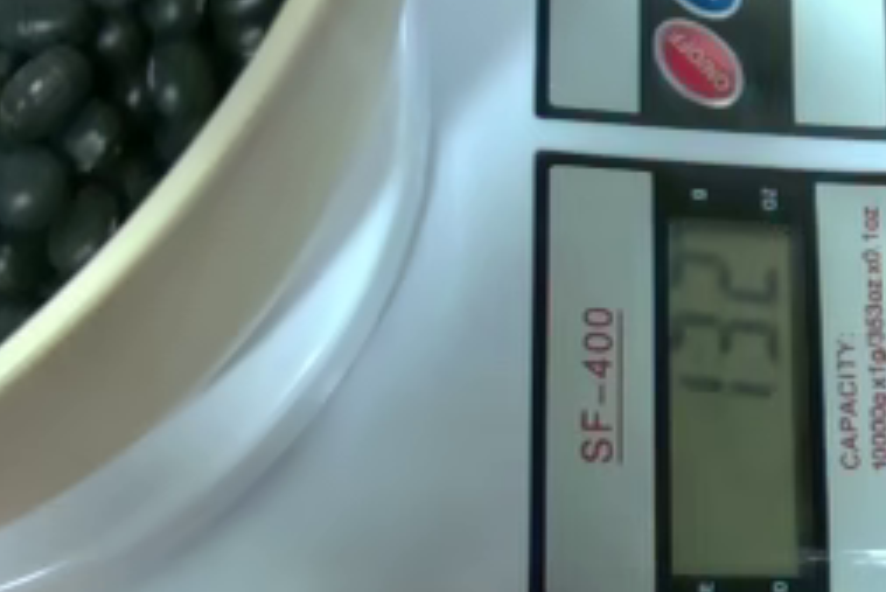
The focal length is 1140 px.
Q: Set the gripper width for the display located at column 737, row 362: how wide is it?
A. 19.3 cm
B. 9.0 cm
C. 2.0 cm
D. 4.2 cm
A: C
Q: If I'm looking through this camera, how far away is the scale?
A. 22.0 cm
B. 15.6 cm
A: B
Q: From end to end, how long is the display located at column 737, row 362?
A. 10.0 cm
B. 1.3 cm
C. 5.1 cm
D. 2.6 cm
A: C
